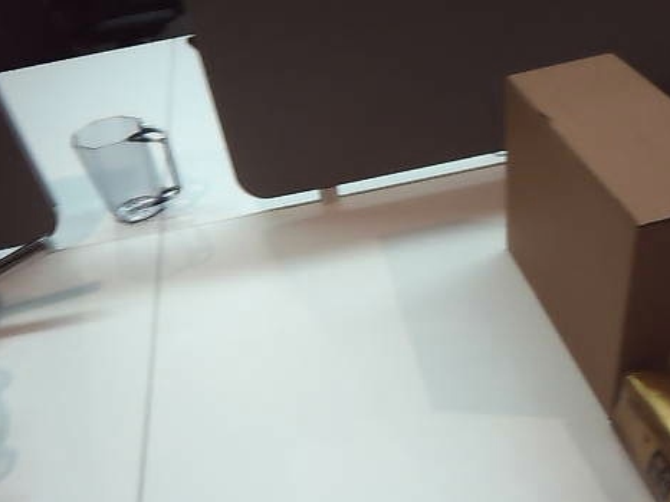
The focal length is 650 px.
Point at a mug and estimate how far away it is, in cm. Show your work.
Location: (130, 169)
Edges: (92, 185), (168, 144)
Size in pixels = sqrt((168 - 92)^2 + (185 - 144)^2) = 86 px
Real size: about 10.2 cm
Depth = focal length * real size / size in pixels = 650 * 10.2 / 86 = 77.1 cm
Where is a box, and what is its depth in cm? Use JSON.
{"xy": [631, 220], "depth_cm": 37.7}
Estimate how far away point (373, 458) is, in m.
0.492
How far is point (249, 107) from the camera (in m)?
0.675
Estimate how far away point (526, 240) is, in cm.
59.1
